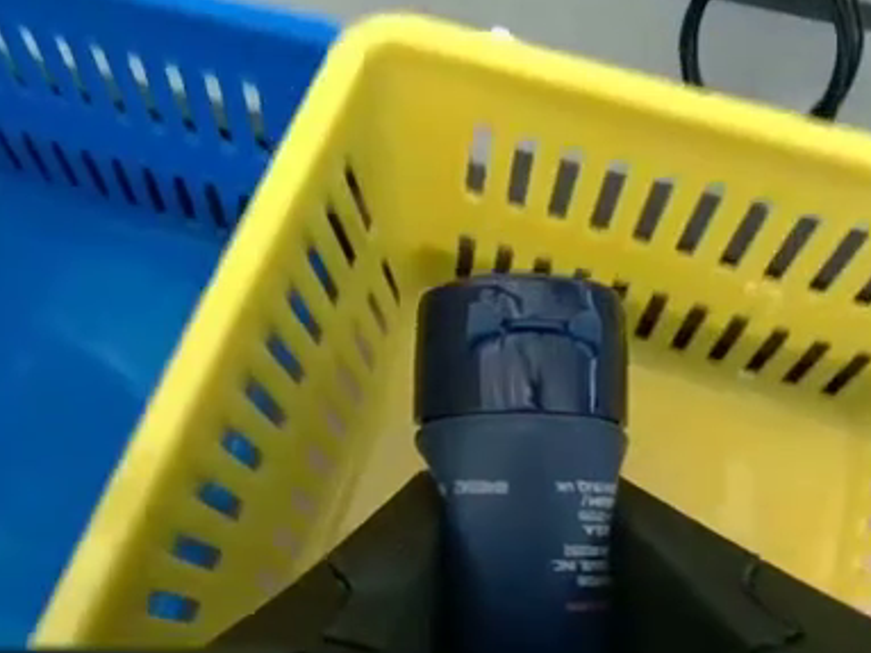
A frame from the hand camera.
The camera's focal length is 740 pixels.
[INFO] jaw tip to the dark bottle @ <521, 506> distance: 2.1 cm
